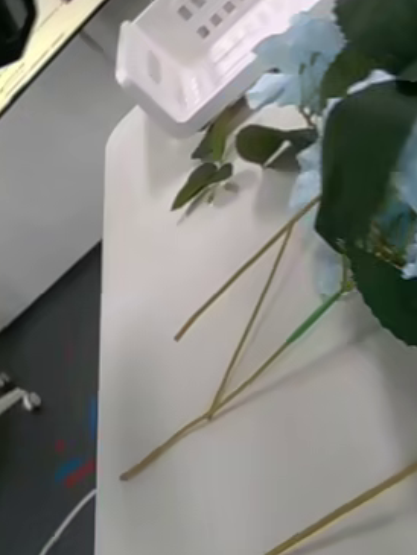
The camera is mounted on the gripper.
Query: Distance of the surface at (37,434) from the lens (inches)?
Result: Somewhere near 84.0 inches.
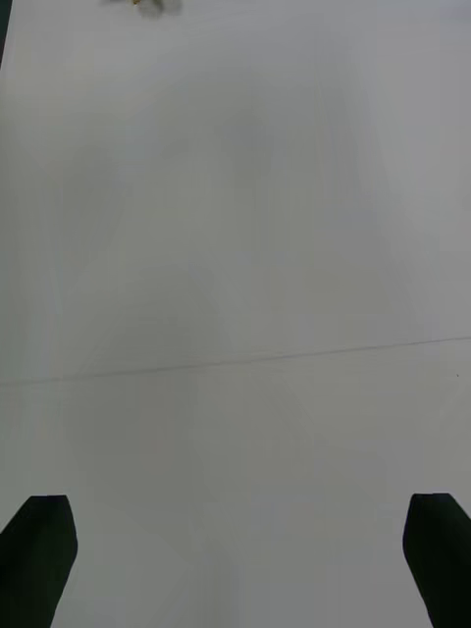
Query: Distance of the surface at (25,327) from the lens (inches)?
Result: Somewhere near 12.2 inches.
